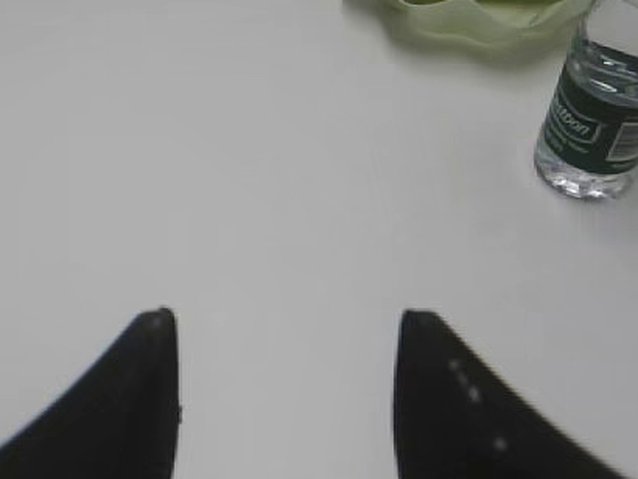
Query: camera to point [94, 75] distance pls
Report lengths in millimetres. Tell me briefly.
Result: In this image, the depth of point [94, 75] is roughly 534 millimeters.
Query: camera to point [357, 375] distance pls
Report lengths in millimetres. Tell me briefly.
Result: In this image, the depth of point [357, 375] is roughly 399 millimeters.
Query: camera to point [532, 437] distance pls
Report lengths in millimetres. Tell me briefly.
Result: In this image, the depth of point [532, 437] is roughly 86 millimeters.
